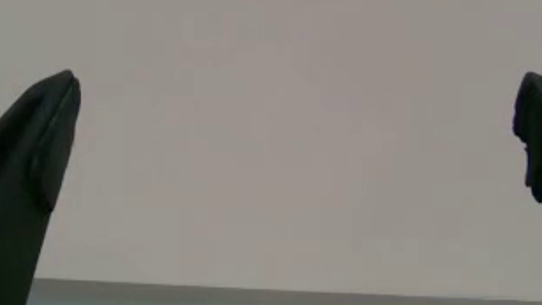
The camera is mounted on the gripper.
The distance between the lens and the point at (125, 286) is 0.345 m.
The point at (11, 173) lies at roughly 0.088 m from the camera.
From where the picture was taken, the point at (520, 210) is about 0.367 m away.
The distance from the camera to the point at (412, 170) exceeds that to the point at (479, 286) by 0.058 m.
